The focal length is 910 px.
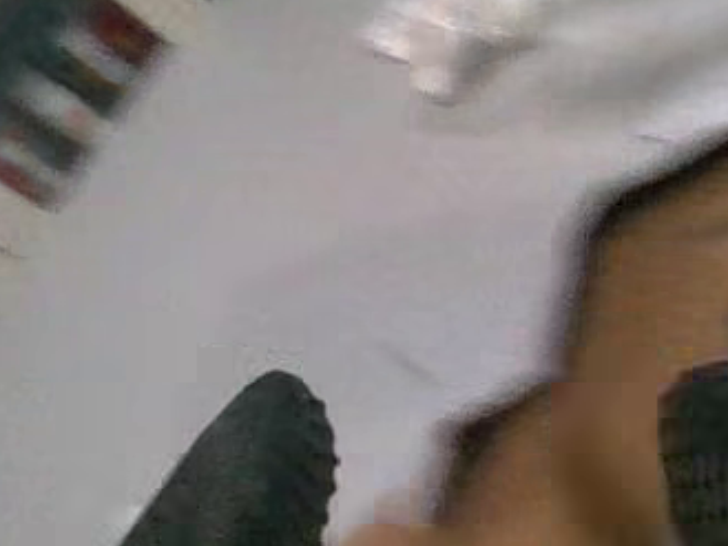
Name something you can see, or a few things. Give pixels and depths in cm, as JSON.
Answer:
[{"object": "brown paper", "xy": [587, 480], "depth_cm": 20.2}]

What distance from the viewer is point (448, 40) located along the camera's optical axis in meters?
0.37

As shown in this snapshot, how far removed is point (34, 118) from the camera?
3.460ft

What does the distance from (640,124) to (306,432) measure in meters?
0.21

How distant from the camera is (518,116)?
31.7cm

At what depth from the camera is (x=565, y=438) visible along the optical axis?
213mm

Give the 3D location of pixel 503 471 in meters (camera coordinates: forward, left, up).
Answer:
(0.226, -0.036, -0.051)

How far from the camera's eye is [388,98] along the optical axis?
15.15 inches

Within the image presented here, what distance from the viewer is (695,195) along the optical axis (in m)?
0.22

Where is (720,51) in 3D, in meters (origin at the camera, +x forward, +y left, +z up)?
(0.262, -0.105, 0.065)

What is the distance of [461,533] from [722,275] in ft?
0.30

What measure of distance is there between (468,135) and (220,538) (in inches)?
10.87

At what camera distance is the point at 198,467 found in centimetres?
8.1

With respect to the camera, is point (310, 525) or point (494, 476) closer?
point (310, 525)

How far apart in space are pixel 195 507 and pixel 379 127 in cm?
31.6

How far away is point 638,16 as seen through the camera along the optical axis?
30.2 cm
